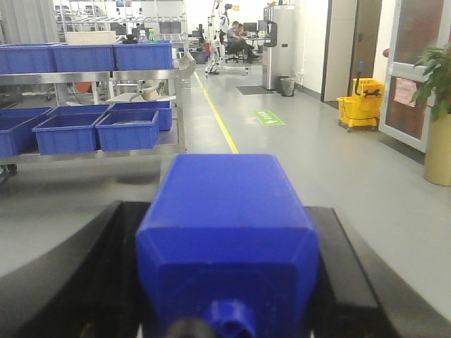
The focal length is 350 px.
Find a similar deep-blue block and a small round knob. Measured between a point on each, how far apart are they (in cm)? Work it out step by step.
Similar deep-blue block: at (230, 232), depth ≈ 7.9 cm
Small round knob: at (231, 318), depth ≈ 7.4 cm
Gap across the image ≈ 1.7 cm
Depth gap = 7.9 - 7.4 = 0.5 cm
Total distance = √(gap across the image² + depth gap²) = √(1.7² + 0.5²) = 1.8 cm
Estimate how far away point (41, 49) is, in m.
1.780
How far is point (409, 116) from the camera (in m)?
3.010
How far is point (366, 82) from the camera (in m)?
3.531
